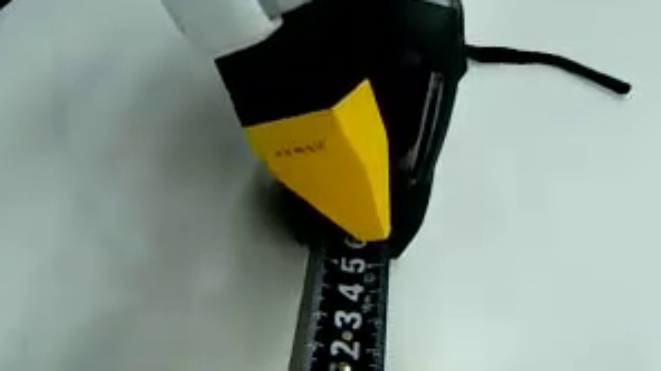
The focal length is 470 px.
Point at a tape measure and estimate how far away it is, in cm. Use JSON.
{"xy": [347, 278], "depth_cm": 14.4}
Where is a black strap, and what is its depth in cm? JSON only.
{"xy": [490, 54], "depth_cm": 25.4}
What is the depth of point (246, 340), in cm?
13.5
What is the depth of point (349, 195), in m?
0.12
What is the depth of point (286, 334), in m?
0.14
